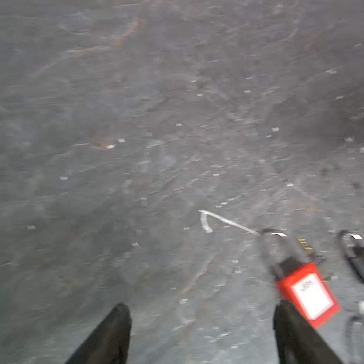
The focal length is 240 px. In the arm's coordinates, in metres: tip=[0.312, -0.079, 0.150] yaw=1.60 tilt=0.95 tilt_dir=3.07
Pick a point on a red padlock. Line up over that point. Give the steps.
Red padlock: pixel (309, 295)
Going straight down, the gripper lands at: (179, 318)
Offset right in the picture ≈ 0.122 m
Offset up in the picture ≈ 0.016 m
Picture right, in the arm's axes = (cos(yaw), sin(yaw)) = (cos(1.60), sin(1.60)) = (-0.029, 1.000)
Picture up, in the arm's axes = (-sin(yaw), cos(yaw)) = (-1.000, -0.029)
Move = offset right × picture right + offset up × picture up = 0.122 × (-0.029, 1.000) + 0.016 × (-1.000, -0.029) = (-0.020, 0.122) m
New position = tip + move = (0.312, -0.079) + (-0.020, 0.122) = (0.292, 0.043) m
Length of the move = √((-0.020)² + 0.122²) = 0.124 m
Lined up already (within 0.02 m)? 0.124 ≥ 0.02, so no
